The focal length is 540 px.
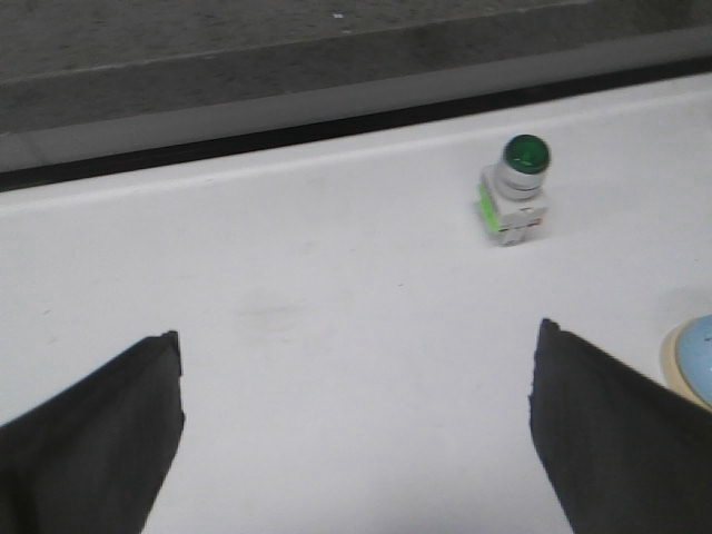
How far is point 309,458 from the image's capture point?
29.3 cm

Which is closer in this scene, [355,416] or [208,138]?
[355,416]

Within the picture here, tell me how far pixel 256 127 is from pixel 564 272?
23.2 cm

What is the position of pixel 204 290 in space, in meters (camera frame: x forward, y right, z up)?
(0.340, -0.095, -0.030)

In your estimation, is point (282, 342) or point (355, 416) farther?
point (282, 342)

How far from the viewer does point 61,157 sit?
1.222 ft

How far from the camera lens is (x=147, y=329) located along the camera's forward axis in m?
0.327

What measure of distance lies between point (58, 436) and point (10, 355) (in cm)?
30.0

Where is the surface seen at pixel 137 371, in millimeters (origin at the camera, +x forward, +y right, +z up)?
(89, -36, -21)

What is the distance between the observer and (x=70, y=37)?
31.2cm

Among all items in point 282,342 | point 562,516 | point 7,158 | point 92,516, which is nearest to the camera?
point 92,516

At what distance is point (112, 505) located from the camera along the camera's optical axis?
0.077m

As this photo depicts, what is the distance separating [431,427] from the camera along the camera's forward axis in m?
0.302

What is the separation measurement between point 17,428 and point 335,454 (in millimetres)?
245

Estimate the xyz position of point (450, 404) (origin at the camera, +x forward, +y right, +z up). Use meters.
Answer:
(0.309, 0.052, -0.091)

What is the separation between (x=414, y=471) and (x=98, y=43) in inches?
11.51

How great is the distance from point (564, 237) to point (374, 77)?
0.537 feet

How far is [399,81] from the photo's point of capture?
370 mm

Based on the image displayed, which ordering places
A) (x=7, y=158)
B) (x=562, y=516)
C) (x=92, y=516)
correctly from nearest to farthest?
(x=92, y=516)
(x=562, y=516)
(x=7, y=158)

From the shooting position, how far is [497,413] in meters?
0.307

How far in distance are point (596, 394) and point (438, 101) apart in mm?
347

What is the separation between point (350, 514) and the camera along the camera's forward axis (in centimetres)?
28.0

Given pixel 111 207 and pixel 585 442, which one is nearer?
pixel 585 442
